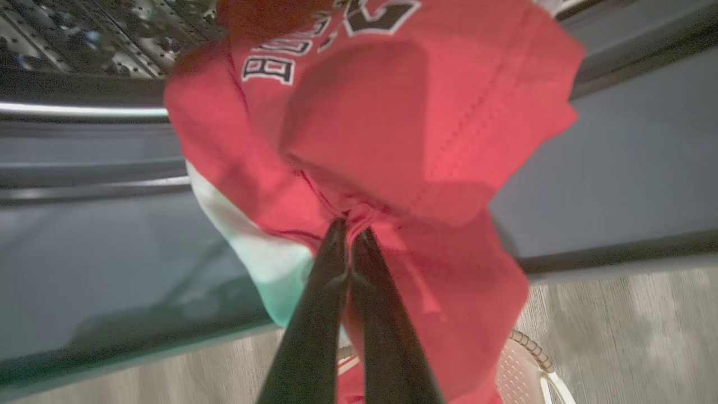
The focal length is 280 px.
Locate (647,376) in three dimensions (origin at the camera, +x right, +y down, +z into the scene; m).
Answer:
(0.476, 0.300, 0.415)

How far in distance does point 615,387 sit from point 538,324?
16.5 cm

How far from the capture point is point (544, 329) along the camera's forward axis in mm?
427

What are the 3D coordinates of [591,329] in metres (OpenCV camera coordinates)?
(0.378, 0.219, 0.428)

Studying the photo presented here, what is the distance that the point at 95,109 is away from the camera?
11.0 cm

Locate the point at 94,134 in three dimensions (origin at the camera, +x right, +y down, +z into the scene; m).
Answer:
(-0.105, -0.024, 0.107)

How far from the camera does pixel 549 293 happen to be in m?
0.437

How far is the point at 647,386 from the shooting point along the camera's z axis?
16.24 inches

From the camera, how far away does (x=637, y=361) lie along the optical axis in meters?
0.419

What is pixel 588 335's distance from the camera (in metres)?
0.426

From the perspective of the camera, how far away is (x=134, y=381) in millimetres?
425

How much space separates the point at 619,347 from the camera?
1.388ft

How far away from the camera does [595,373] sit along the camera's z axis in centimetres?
41.6
